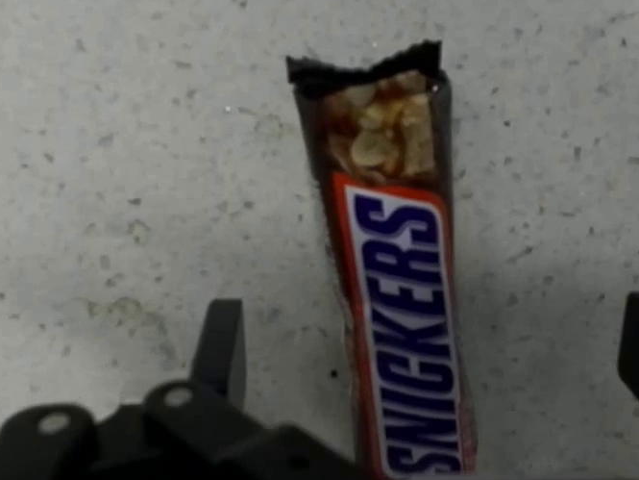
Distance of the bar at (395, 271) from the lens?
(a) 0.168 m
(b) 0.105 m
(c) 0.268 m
a
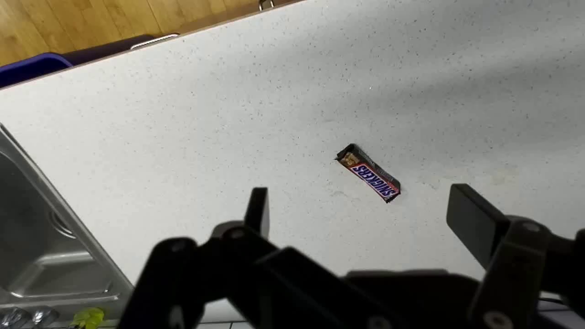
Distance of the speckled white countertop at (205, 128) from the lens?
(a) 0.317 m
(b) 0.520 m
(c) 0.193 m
b
